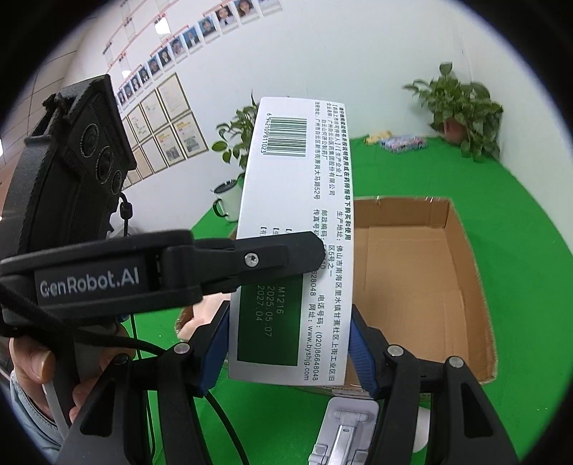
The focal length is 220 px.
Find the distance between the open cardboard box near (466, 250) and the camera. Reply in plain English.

About 25.0 centimeters.

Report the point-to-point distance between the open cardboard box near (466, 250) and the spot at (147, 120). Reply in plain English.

Roughly 205.0 centimeters.

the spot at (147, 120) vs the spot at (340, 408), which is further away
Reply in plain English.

That would be the spot at (147, 120).

